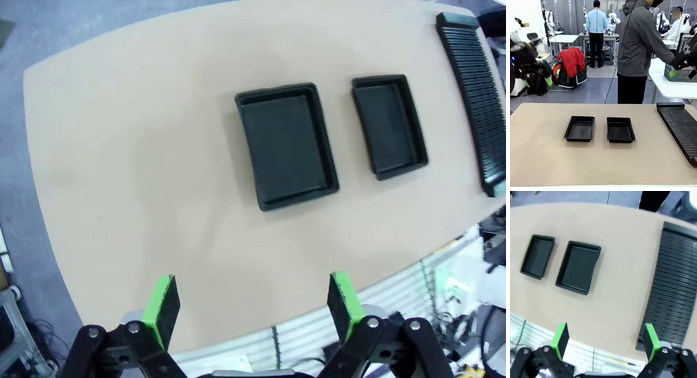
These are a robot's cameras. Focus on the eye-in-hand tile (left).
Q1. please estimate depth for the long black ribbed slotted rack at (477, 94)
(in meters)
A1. 0.531

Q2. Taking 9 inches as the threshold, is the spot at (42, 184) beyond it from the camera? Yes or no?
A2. Yes.

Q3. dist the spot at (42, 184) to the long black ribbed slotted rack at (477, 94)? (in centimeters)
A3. 97.1

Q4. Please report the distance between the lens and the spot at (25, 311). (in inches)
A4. 45.4

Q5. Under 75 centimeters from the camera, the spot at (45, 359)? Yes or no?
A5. No.

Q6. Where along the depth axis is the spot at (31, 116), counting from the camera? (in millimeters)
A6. 387

